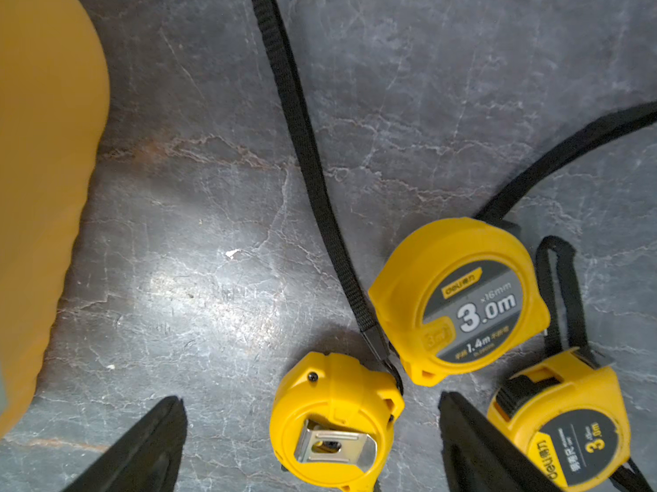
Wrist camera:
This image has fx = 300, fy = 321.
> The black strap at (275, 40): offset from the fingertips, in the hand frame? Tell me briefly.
1.4 centimetres left, 10.5 centimetres up and 7.5 centimetres forward.
